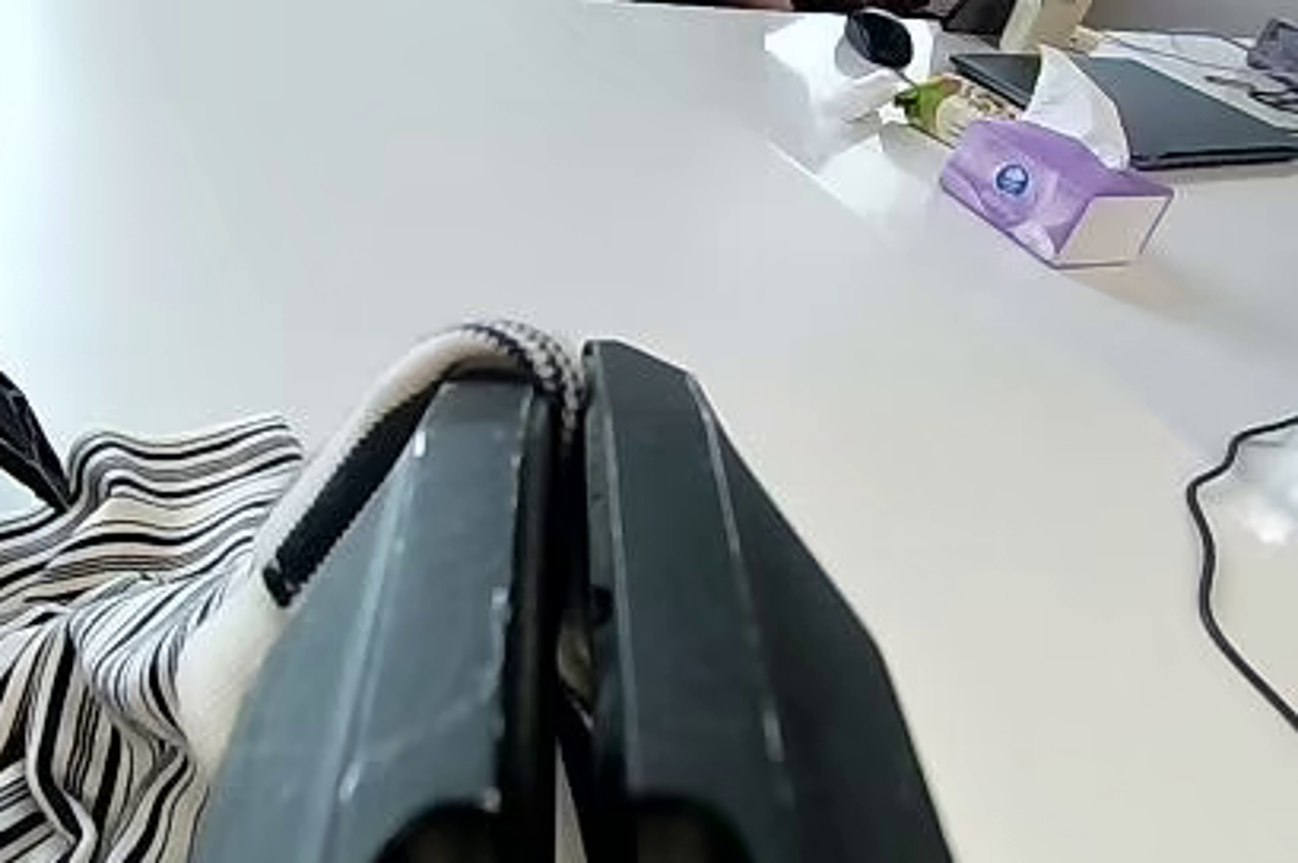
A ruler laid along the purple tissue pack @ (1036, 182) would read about 15 centimetres.
